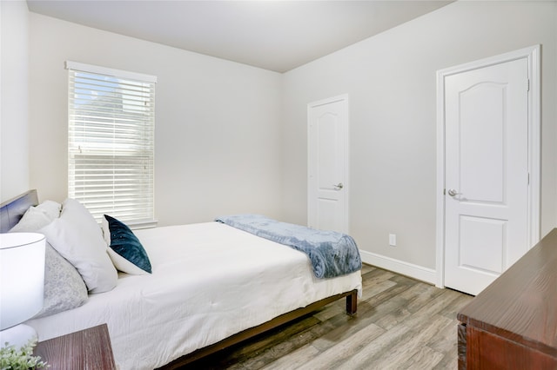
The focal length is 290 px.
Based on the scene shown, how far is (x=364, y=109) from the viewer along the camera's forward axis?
3.50 meters

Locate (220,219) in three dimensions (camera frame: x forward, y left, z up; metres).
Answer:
(3.17, 0.63, -0.37)

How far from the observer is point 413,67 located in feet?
9.93

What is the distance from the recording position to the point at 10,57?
82.4 inches

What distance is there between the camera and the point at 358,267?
2.26m

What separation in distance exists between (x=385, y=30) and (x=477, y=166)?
177 centimetres

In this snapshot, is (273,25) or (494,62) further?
(273,25)

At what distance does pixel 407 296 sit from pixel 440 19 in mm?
2635

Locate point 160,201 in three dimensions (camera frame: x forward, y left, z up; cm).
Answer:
(362, 147, -21)

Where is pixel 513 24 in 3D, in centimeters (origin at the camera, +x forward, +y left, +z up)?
(236, -190, 130)

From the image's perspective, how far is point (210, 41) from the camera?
3.49m

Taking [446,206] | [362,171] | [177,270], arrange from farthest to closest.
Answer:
[362,171] → [446,206] → [177,270]

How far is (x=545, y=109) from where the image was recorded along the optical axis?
2.22m

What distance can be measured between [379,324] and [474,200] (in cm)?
144

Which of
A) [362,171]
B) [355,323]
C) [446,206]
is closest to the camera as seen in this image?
[355,323]

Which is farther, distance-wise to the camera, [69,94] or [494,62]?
[69,94]

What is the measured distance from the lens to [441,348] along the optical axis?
188cm

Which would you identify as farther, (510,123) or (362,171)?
(362,171)

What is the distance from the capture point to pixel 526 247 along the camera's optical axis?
7.66 feet

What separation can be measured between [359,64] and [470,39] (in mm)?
1187

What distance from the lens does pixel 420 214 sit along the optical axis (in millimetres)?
3010

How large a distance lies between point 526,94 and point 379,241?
1926 mm

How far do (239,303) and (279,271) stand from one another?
0.32 metres
